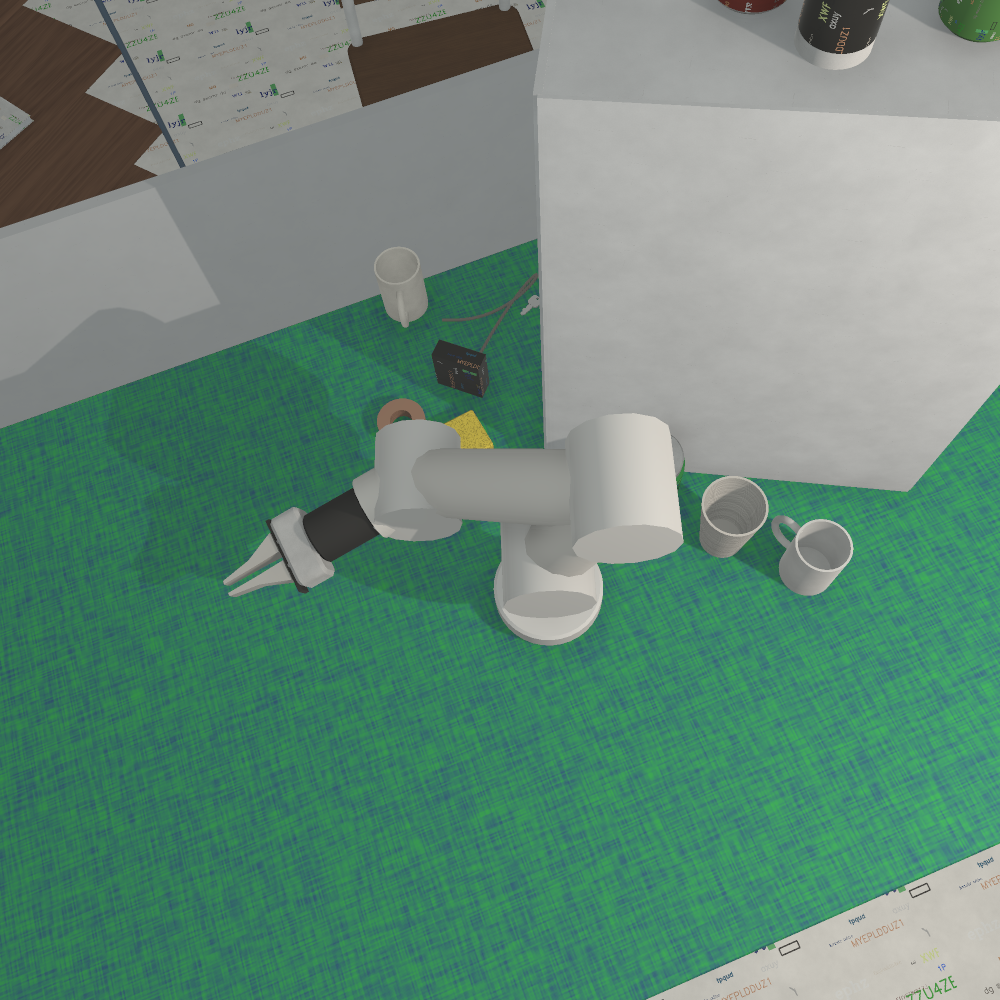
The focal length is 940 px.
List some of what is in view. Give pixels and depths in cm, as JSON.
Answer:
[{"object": "box", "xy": [461, 368], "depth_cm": 133.4}]

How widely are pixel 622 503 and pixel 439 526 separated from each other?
1.105ft

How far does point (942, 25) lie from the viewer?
74.8cm

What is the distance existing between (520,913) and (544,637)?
12.95 inches

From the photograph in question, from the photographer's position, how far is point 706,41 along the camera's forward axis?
0.756 meters

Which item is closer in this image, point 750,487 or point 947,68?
point 947,68

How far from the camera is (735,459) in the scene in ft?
4.174

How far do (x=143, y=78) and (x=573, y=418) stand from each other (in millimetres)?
2457

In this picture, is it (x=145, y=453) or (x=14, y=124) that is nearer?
(x=145, y=453)

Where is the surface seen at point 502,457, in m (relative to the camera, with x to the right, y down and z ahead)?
(0.003, -0.047, 1.041)

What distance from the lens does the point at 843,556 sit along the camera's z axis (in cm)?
119.8

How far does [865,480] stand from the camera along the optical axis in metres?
1.280

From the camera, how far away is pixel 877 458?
47.97 inches

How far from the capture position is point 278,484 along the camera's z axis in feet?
4.448

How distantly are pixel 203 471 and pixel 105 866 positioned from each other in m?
0.539

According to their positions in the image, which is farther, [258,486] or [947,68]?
[258,486]

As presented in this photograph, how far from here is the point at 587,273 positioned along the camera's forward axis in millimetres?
940

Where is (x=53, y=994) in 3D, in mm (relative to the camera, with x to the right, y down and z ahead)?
(-526, 583, 1109)
